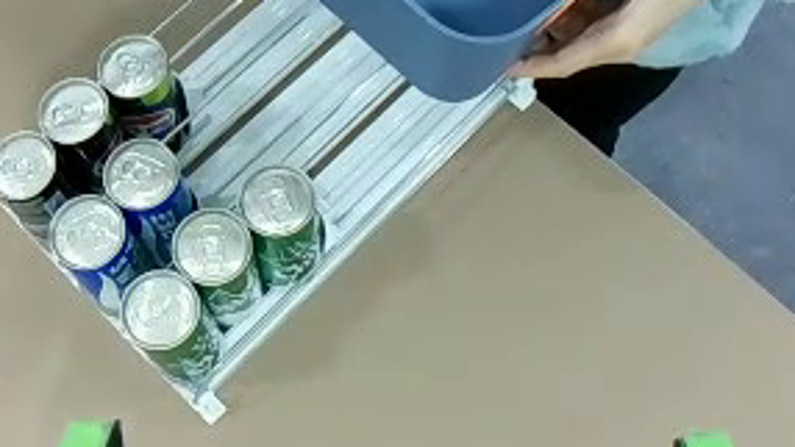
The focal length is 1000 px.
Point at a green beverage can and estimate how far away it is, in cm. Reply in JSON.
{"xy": [279, 206], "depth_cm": 64.5}
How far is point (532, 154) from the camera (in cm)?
81.5
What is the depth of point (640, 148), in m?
1.824
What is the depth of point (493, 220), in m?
0.793
